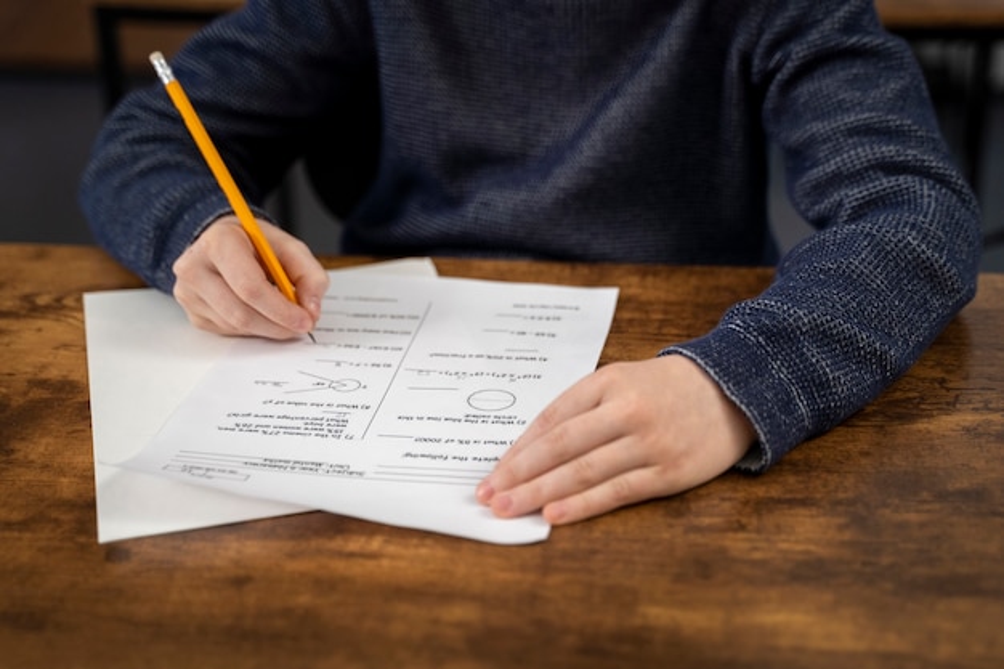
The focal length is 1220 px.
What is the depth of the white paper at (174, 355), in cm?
83.2
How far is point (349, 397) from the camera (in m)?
0.812
